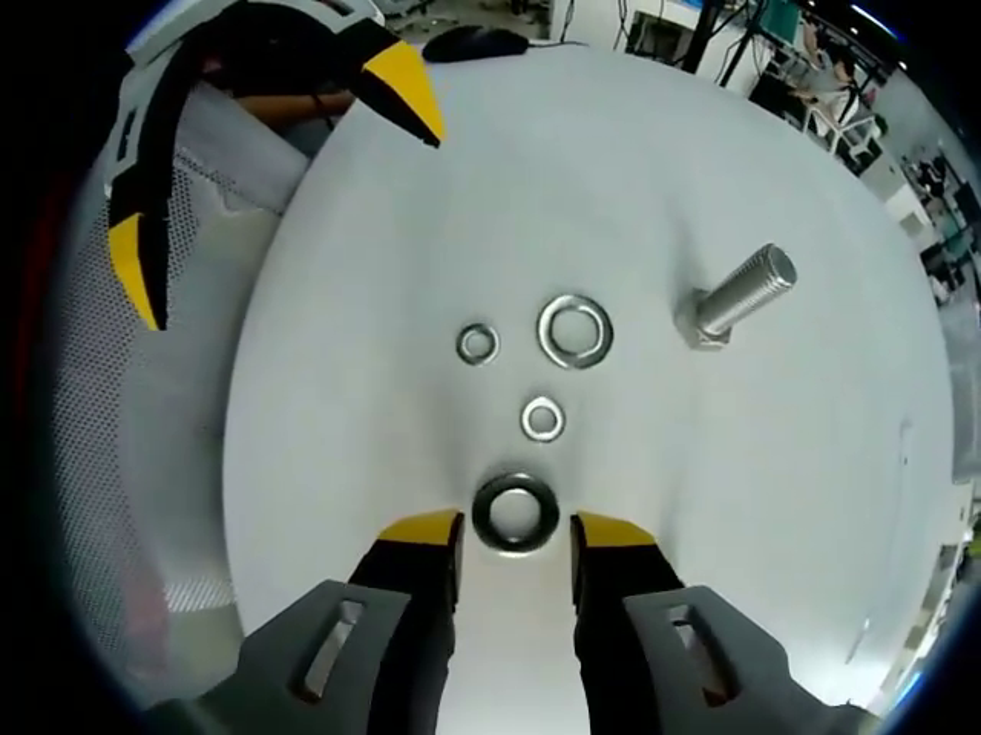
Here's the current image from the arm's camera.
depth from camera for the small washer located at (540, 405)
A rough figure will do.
around 14 cm
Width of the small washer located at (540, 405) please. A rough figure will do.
around 2 cm
